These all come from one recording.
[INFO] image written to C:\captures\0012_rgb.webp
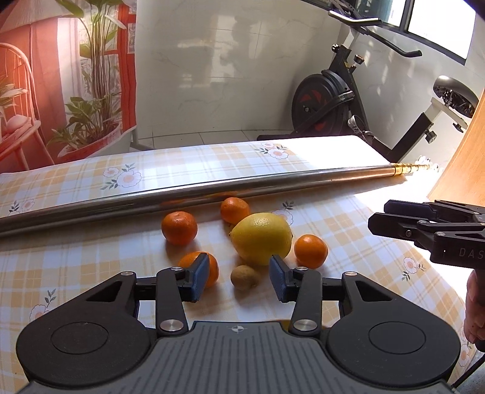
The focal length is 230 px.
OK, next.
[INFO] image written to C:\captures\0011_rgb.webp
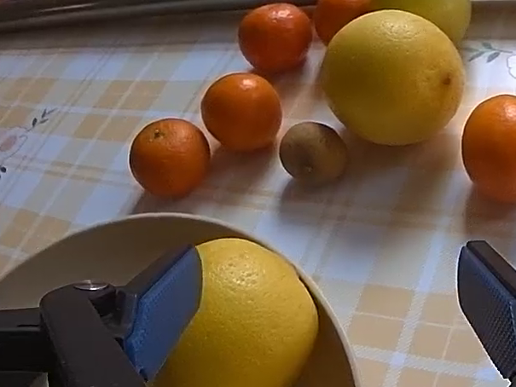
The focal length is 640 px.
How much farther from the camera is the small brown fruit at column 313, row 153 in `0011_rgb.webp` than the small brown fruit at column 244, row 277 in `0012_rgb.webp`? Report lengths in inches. 2.0 inches
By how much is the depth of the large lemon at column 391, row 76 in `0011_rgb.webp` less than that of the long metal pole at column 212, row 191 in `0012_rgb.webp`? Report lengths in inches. 1.6 inches
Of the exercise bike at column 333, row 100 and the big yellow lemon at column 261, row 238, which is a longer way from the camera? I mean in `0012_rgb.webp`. The exercise bike
